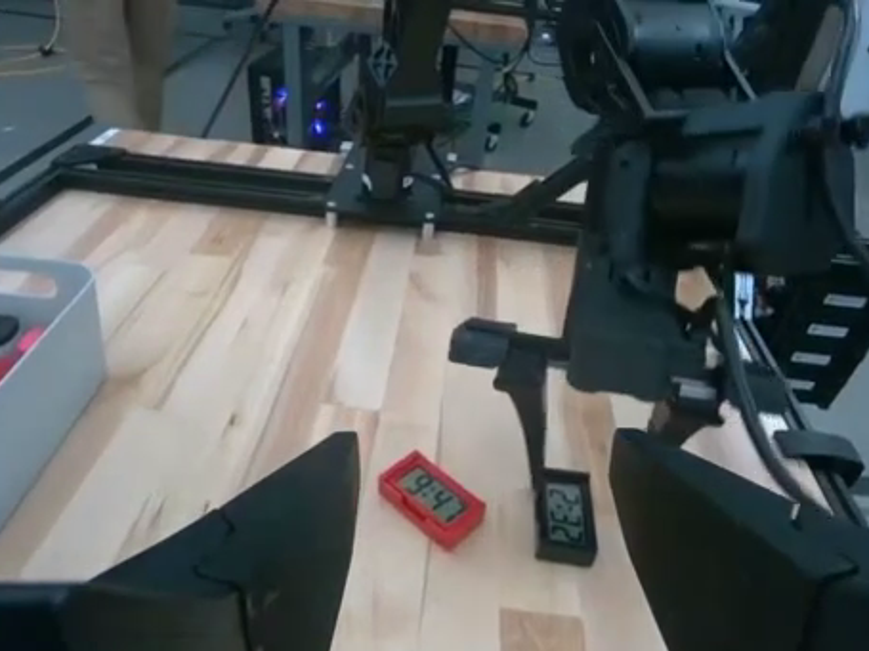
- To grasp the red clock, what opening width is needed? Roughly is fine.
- 0.04 metres
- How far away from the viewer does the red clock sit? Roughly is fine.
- 0.40 metres
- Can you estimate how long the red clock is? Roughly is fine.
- 0.07 metres
